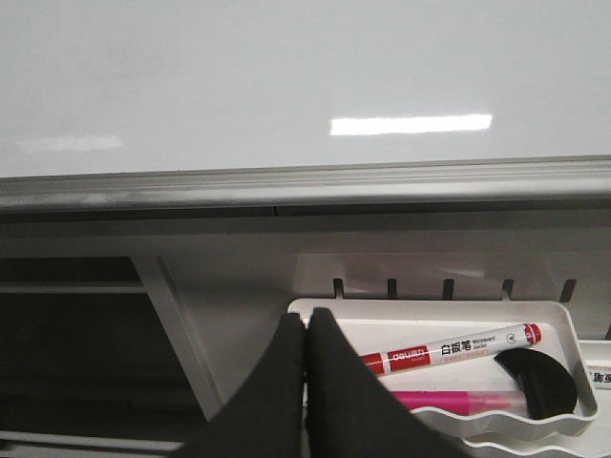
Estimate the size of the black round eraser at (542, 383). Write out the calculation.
Physical size ≈ 5.0 cm
Endpoints: (521, 348), (561, 414)
Size in the image = √((561 − 521)² + (414 − 348)²) = 77 px
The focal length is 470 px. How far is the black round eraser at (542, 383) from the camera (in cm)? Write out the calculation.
Depth = focal length × physical size ÷ size in the image = 470 × 5.0 ÷ 77 = 30.5 cm
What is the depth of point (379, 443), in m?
0.063
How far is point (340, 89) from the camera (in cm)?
24.2
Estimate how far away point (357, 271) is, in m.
0.339
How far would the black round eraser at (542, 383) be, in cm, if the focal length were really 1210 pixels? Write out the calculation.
Depth = focal length × physical size ÷ size in the image = 1210 × 5.0 ÷ 77 = 78.6 cm
